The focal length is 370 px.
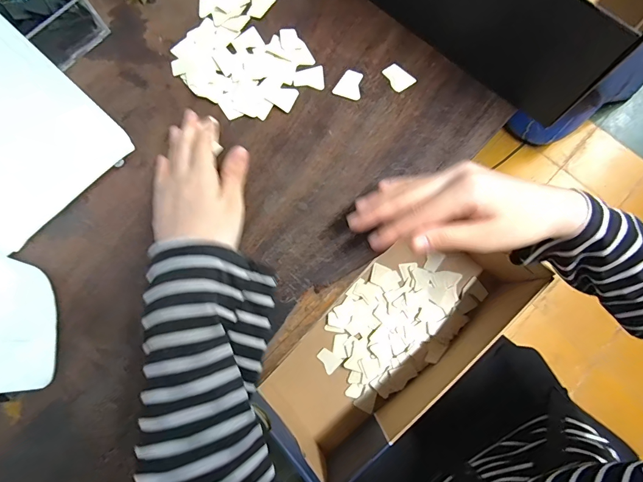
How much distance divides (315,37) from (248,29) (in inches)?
2.78

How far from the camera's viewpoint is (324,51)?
38.3cm

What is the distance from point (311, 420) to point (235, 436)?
0.235m

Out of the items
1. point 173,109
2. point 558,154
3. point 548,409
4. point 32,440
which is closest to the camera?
point 32,440

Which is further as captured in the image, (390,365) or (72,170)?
(390,365)

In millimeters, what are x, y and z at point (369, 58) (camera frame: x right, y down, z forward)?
(50, -185, 379)

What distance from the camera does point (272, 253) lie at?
0.332m

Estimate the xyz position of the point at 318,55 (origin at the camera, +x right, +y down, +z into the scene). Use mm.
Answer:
(-3, -190, 382)

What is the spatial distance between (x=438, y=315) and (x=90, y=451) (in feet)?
1.264

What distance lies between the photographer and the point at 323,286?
0.324 metres

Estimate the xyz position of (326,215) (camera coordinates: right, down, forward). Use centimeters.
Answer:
(0.5, -2.3, 33.7)

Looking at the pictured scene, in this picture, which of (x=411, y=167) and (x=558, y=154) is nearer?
(x=411, y=167)

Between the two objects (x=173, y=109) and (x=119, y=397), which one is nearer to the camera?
(x=119, y=397)

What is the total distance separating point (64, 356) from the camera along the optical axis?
0.313 metres

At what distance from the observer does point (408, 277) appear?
505mm

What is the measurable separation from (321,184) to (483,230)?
147 millimetres

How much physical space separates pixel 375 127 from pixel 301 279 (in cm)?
16.2

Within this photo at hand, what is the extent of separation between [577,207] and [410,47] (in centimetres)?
22.5

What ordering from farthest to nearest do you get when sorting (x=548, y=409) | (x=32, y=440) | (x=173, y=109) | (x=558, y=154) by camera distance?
(x=558, y=154) → (x=548, y=409) → (x=173, y=109) → (x=32, y=440)

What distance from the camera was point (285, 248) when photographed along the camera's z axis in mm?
333

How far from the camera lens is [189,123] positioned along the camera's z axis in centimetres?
35.7

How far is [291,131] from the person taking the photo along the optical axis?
0.361 metres

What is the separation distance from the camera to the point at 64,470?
29.3cm
